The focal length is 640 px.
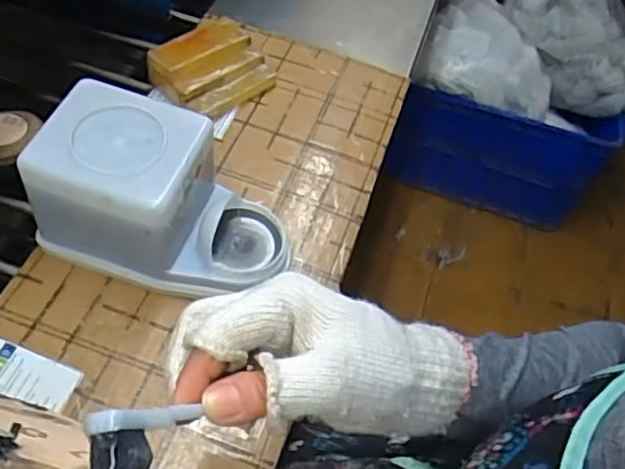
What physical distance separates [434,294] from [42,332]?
1.217 metres

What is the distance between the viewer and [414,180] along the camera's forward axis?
5.276 feet

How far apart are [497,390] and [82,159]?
0.297 meters

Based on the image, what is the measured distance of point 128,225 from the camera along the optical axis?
43.2 centimetres

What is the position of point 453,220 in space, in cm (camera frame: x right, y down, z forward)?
(35.7, -3.6, 164.6)

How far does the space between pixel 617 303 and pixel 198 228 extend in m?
1.479

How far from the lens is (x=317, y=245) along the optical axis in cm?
54.0

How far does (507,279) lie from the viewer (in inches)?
63.18

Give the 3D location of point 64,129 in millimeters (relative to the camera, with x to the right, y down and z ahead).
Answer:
(-172, -73, 435)

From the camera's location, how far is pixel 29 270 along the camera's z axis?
484 mm

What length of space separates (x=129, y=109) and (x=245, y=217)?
123 mm

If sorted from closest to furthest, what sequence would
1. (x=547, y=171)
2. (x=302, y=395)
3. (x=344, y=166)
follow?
1. (x=302, y=395)
2. (x=344, y=166)
3. (x=547, y=171)

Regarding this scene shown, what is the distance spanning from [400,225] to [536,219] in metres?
0.353

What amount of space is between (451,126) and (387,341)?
1.241m

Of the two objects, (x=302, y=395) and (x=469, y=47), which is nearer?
(x=302, y=395)

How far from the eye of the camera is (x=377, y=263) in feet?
5.126

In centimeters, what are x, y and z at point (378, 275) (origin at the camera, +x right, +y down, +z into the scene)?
(15.9, 9.8, 155.2)

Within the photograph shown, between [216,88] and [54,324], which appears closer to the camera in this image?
[54,324]

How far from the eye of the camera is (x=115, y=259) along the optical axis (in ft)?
1.540

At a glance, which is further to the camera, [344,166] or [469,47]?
[469,47]

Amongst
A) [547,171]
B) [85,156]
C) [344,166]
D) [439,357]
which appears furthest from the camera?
[547,171]

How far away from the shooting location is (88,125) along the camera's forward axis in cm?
44.5

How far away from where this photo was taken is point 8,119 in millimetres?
558
